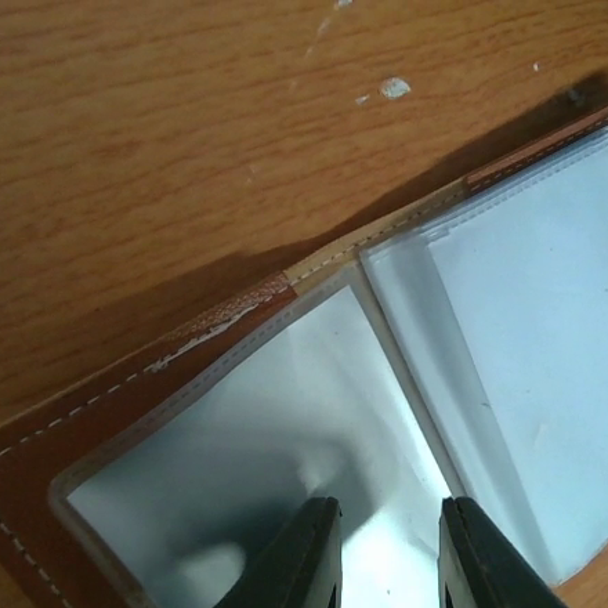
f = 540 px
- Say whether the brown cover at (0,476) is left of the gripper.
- Yes
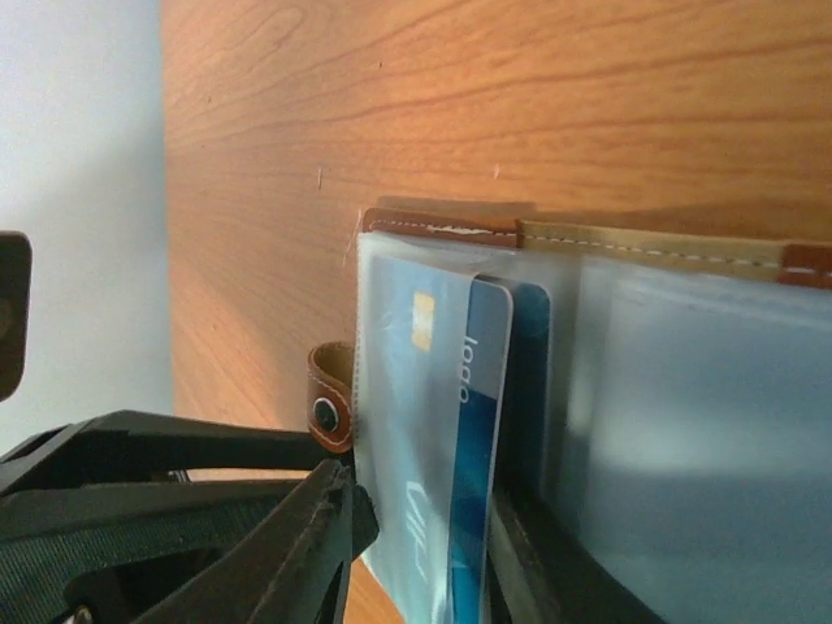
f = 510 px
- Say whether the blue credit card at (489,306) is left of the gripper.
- No
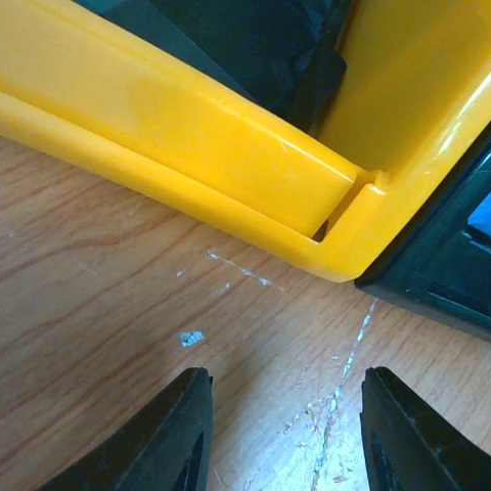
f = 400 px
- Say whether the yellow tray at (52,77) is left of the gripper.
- Yes
